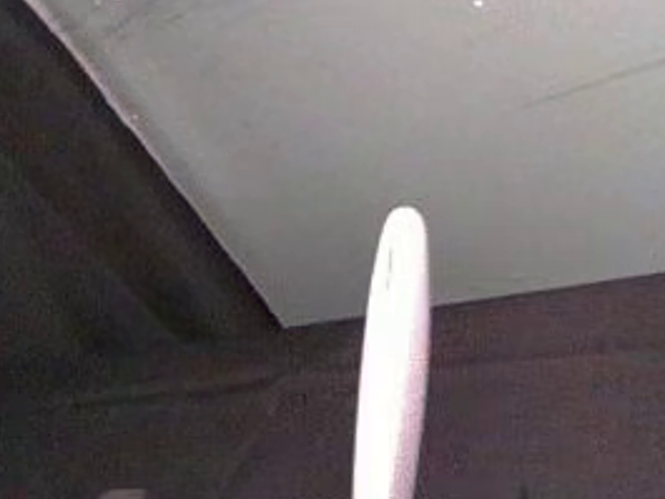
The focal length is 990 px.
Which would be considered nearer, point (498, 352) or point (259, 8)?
point (498, 352)

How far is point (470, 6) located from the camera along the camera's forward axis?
28.81 inches

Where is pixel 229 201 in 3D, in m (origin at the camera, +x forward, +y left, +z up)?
(1.043, 0.109, 0.051)

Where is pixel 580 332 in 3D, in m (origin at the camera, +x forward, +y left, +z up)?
(0.424, -0.103, -0.034)

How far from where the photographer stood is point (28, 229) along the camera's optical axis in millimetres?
940

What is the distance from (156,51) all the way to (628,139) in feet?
1.413

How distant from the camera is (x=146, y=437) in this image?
1.835ft

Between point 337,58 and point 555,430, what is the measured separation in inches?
19.37

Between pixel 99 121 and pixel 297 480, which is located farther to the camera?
pixel 99 121

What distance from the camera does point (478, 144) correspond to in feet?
2.727

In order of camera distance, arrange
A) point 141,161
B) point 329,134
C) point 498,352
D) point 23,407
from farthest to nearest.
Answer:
point 141,161 → point 329,134 → point 23,407 → point 498,352

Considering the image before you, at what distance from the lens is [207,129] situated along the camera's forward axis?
0.969 meters

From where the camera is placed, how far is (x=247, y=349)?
56.1 cm

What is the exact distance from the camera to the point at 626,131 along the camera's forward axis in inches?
29.87

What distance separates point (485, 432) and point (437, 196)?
0.496 meters

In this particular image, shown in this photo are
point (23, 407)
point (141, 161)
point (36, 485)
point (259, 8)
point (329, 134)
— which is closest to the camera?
point (36, 485)

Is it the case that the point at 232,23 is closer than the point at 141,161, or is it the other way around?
the point at 232,23

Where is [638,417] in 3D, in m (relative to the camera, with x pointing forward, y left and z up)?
(0.379, -0.112, -0.061)

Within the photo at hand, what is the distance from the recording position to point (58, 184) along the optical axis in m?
0.953

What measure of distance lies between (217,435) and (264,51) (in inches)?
16.73

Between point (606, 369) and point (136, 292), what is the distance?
0.687 m

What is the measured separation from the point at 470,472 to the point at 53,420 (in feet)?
1.045

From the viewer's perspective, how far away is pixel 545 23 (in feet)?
2.351
